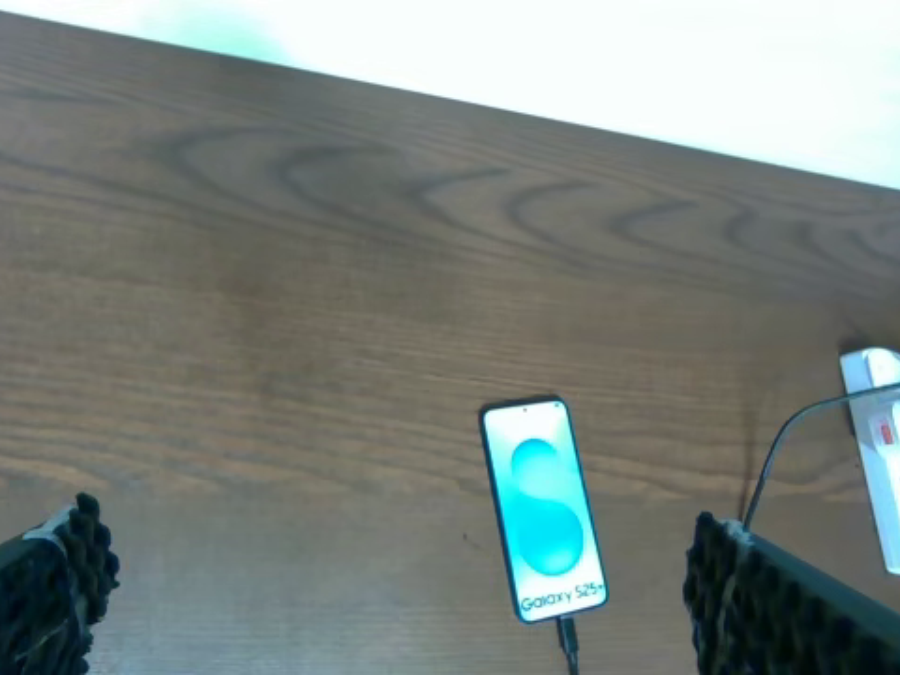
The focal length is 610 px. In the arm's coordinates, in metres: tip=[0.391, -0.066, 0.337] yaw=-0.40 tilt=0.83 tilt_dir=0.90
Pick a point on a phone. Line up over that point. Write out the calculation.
Phone: pixel (535, 467)
Where the gripper would land: (256, 547)
Offset right in the image ~ 0.206 m
Offset up in the image ~ 0.061 m
Image right, in the arm's axes = (cos(yaw), sin(yaw)) = (cos(-0.40), sin(-0.40)) = (0.921, -0.389)
Image up, in the arm's axes = (-sin(yaw), cos(yaw)) = (0.389, 0.921)
Move = offset right * image right + offset up * image up = 0.206 * (0.921, -0.389) + 0.061 * (0.389, 0.921) = (0.213, -0.024) m
New position = tip + move = (0.391, -0.066) + (0.213, -0.024) = (0.604, -0.090) m
Distance to move = sqrt(0.213**2 + (-0.024)**2) = 0.214 m
Lined up before the move (within 0.02 m)? 0.214 >= 0.02, so no
